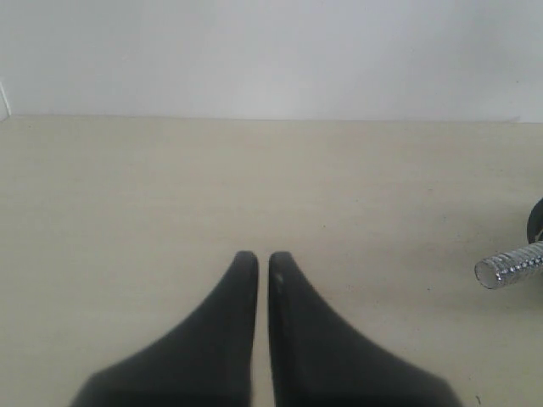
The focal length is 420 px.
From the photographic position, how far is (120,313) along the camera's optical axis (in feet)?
1.131

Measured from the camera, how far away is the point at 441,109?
0.654 m

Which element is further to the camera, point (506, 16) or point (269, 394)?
point (506, 16)

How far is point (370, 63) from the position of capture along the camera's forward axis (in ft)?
2.006

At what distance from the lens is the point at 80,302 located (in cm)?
35.5

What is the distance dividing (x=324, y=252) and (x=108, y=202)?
0.253 metres

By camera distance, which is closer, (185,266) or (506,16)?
(185,266)

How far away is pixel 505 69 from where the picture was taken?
619mm

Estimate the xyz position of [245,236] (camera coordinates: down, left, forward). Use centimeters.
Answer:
(5.3, 2.5, 42.7)

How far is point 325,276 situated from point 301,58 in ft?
1.152

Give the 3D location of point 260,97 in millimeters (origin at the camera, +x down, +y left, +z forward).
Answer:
(-133, 14, 641)

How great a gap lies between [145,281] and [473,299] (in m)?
0.283

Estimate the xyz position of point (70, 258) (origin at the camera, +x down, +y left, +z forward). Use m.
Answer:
(0.070, 0.190, 0.402)

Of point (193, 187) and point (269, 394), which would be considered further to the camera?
point (193, 187)

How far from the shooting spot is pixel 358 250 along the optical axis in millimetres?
408

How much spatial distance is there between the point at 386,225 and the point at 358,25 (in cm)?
29.8

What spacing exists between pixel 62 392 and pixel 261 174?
316mm

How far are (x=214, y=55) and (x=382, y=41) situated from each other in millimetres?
240

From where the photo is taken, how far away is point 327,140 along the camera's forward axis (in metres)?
0.612

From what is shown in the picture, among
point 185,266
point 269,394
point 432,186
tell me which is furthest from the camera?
point 432,186

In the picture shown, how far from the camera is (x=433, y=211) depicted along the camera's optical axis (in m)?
0.463

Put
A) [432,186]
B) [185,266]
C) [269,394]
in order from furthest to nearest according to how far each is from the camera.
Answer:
1. [432,186]
2. [185,266]
3. [269,394]

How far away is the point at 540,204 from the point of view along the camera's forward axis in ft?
1.225
